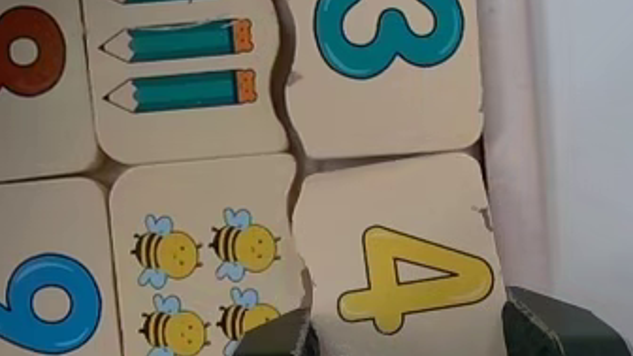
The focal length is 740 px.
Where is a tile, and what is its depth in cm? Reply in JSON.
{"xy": [178, 6], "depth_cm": 10.4}
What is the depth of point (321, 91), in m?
0.105
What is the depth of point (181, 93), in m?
0.105
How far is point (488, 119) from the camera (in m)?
0.107
